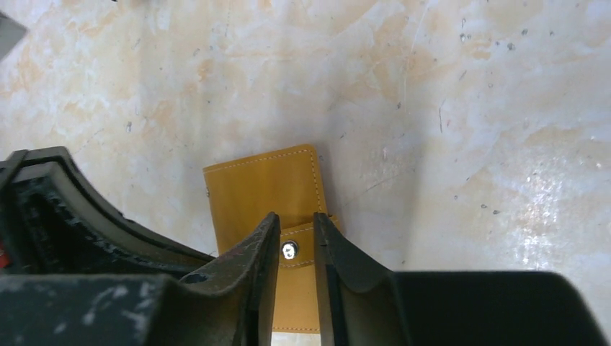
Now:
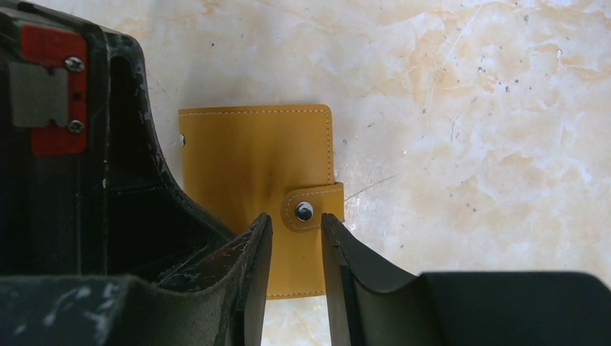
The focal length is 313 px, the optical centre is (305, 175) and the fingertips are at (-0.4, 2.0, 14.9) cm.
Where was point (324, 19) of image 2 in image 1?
[283, 50]
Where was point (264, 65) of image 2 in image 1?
[244, 106]
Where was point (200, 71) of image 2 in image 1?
[204, 125]
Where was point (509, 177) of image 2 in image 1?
[545, 161]
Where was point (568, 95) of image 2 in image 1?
out of view
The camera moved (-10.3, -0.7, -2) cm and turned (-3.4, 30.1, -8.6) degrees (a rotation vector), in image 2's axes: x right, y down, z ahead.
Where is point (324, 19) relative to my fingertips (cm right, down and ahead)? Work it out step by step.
Match in image 1: (283, 50)
Lens distortion: small
With the camera's turn undone = (283, 50) rotated by (3.4, -30.1, 8.6) degrees = (117, -15)
Shift in x = 117 - 324 = -207 px
Pixels from centre = 117 - 305 = -188 px
Depth = (focal length × move right - pixels from centre × move ahead) / shift = (313 × (-10.3) - (-188) × (-2)) / (-207) = (-3223.9 - 376) / (-207) = -3599.9 / (-207) = 17.4 cm
Right of the camera = (x - centre x) × depth / focal length = (324 - 305) × 17.4 / 313 = 1.1 cm
Down from the camera = (y - centre y) × depth / focal length = (19 - 175) × 17.4 / 313 = -8.7 cm
Offset = (right, down, depth) - fingertips = (1.1, -8.7, 17.4) - (-0.4, 2.0, 14.9) = (1.5, -10.7, 2.5) cm
Is that point where the fingertips would close? no
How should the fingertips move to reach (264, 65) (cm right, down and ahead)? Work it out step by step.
Match in image 1: (244, 106)
Lens distortion: small
With the camera's turn undone = (244, 106) rotated by (3.4, -30.1, 8.6) degrees = (47, 36)
Shift in x = 47 - 264 = -217 px
Pixels from centre = 47 - 305 = -258 px
Depth = (focal length × move right - pixels from centre × move ahead) / shift = (313 × (-10.3) - (-258) × (-2)) / (-217) = (-3223.9 - 516) / (-217) = -3739.9 / (-217) = 17.2 cm
Right of the camera = (x - centre x) × depth / focal length = (264 - 305) × 17.2 / 313 = -2.3 cm
Down from the camera = (y - centre y) × depth / focal length = (65 - 175) × 17.2 / 313 = -6.0 cm
Offset = (right, down, depth) - fingertips = (-2.3, -6.0, 17.2) - (-0.4, 2.0, 14.9) = (-1.9, -8.0, 2.3) cm
Is that point where the fingertips would close? no
